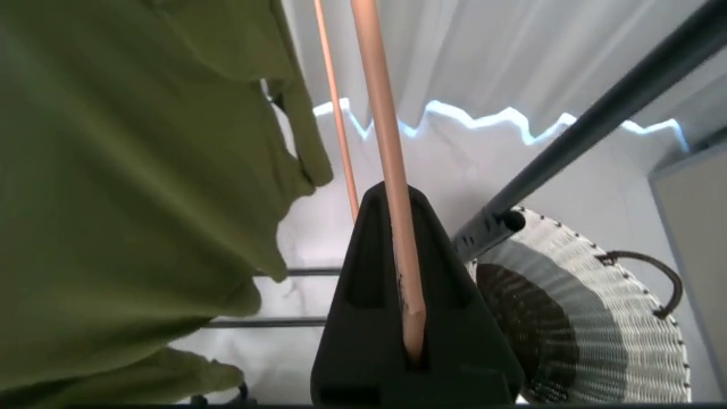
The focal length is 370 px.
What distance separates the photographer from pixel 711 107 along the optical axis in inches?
48.33

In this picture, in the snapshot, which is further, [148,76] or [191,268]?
[191,268]

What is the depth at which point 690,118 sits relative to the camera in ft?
4.251

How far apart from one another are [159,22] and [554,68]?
1.095 meters

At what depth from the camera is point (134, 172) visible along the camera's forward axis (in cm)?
29.7

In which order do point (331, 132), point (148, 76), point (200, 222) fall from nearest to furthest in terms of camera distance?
point (148, 76) < point (200, 222) < point (331, 132)

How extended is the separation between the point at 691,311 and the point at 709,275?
12.7 centimetres

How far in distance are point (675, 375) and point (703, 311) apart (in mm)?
630

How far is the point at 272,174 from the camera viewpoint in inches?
21.81

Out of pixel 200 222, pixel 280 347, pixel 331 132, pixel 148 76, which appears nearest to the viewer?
pixel 148 76

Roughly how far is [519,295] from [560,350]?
0.553 ft

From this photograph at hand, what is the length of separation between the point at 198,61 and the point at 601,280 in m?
0.844

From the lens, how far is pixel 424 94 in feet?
3.928

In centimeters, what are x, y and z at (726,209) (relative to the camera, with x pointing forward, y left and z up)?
(106.8, -107.6, -1.4)

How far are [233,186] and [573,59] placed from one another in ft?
3.362

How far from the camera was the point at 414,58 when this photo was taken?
3.410ft

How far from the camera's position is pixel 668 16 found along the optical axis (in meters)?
0.881

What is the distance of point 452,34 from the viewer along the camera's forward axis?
3.141ft

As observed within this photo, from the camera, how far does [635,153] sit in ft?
4.507

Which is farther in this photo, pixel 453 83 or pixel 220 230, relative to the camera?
pixel 453 83

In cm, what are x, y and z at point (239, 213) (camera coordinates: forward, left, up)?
(48.6, 16.3, -1.1)

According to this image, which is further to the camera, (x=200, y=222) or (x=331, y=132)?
(x=331, y=132)

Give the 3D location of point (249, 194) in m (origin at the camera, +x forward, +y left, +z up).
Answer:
(0.503, 0.155, 0.014)
